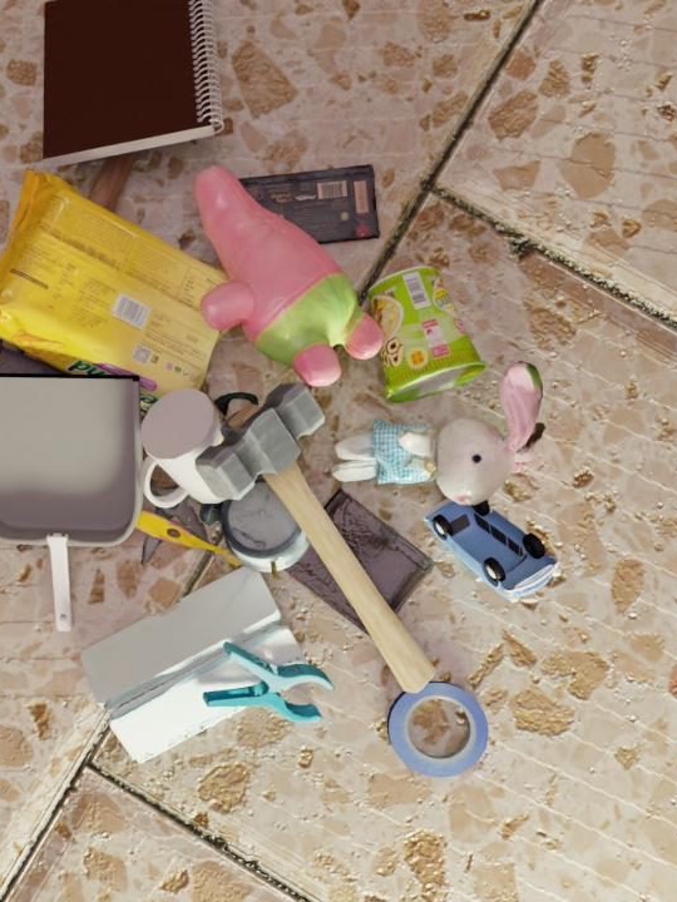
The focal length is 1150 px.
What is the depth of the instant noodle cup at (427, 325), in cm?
109.7
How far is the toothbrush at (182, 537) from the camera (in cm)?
112.4
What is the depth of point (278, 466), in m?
1.03
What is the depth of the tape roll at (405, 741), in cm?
110.8
